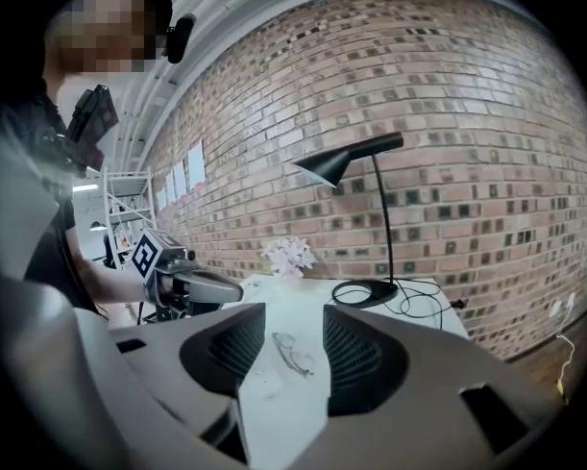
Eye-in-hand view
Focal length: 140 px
Estimate depth: the spot at pixel (332,105). No need to be exact. Tell me briefly. Answer: Roughly 16 inches from the viewpoint.
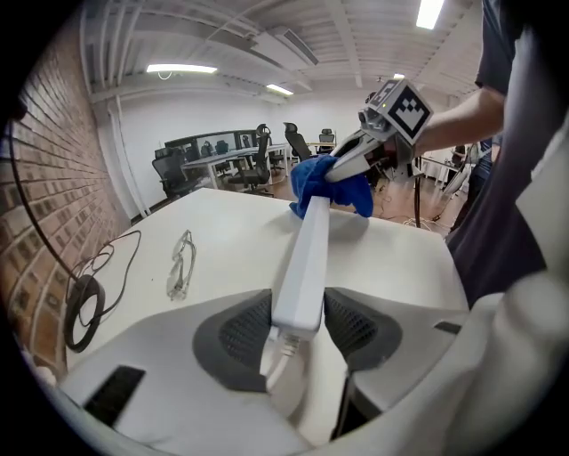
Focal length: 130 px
Estimate depth: the strip at (306,259). No need to be exact. Tell me briefly. Answer: Roughly 5 inches from the viewpoint.
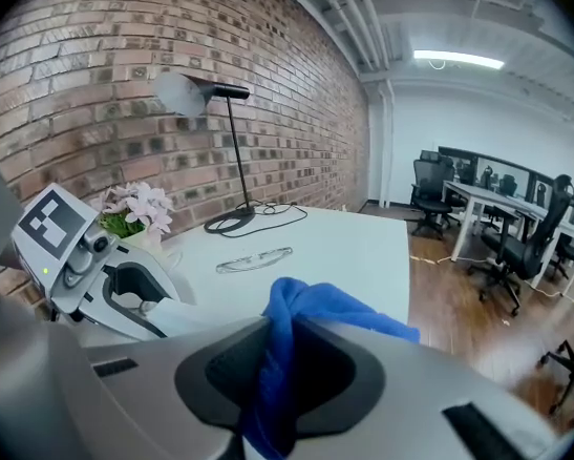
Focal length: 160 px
Estimate depth: the cloth at (284,330). No need to be exact. Tell me briefly. Answer: Roughly 4 inches from the viewpoint.
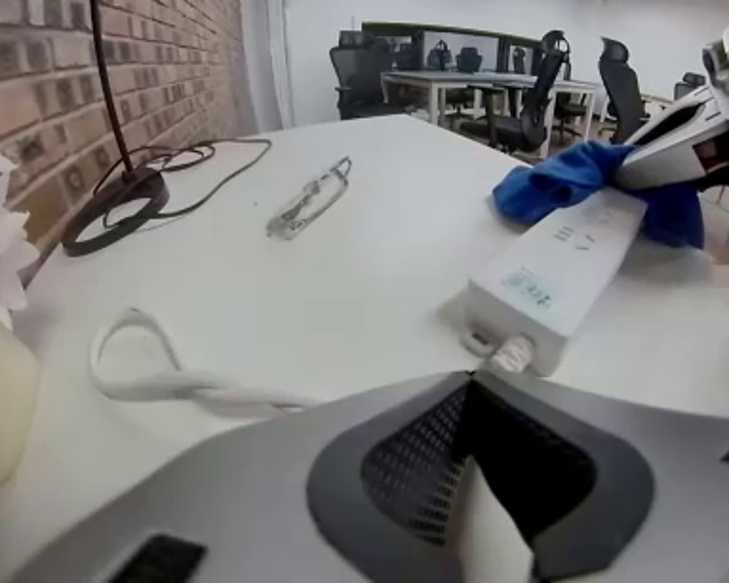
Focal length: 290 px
Estimate depth: the cloth at (558,181). No need to be exact. Tell me briefly. Answer: Roughly 6 inches from the viewpoint.
